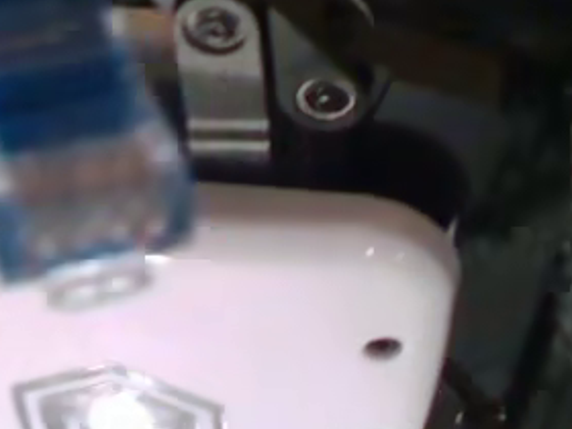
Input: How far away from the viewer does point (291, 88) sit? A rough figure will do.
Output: 7 in.
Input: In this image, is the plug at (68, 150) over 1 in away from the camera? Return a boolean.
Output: True
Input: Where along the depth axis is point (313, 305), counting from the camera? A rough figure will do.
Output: 8 in.
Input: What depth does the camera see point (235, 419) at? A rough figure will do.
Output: 9 in.
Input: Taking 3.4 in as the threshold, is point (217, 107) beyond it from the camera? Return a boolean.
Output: True
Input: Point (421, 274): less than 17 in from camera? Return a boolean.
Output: True
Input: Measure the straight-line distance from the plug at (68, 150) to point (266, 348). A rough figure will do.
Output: 5 in.
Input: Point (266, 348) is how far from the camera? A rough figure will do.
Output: 8 in.
